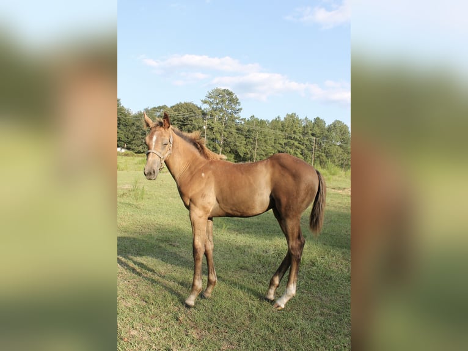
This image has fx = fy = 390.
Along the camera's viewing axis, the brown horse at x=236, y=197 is 2.91 meters out.
